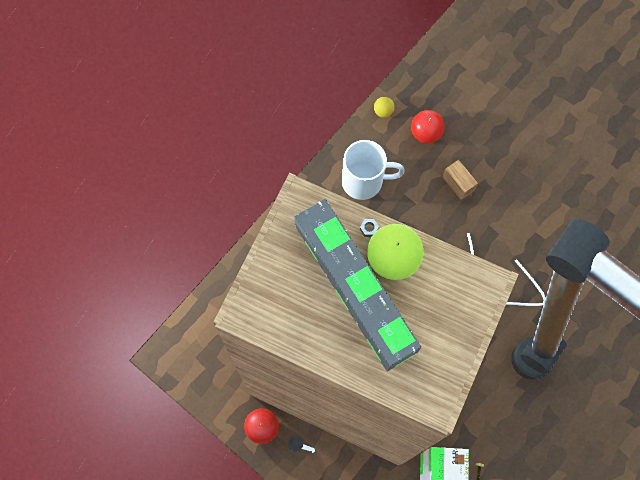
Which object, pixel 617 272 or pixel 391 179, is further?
pixel 391 179

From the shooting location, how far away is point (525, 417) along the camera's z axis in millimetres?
1673

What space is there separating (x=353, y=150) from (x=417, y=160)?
15.0cm

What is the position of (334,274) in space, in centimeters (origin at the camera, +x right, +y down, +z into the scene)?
(1.6, 3.9, 106.4)

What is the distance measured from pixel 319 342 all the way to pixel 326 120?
5.788ft

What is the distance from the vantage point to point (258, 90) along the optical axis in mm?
2808

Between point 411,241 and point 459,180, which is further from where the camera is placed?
point 459,180

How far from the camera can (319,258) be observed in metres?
1.08

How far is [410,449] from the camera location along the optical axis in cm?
134.2

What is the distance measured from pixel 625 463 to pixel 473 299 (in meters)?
0.73

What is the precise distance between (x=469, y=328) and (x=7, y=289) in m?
1.86

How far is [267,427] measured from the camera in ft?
5.29

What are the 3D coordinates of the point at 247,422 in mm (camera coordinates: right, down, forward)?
(-125, 315, 1621)

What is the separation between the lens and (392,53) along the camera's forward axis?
9.339 feet

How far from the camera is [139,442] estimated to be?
251.2 centimetres

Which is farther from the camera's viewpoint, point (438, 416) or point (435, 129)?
point (435, 129)

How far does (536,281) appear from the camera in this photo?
1744 mm
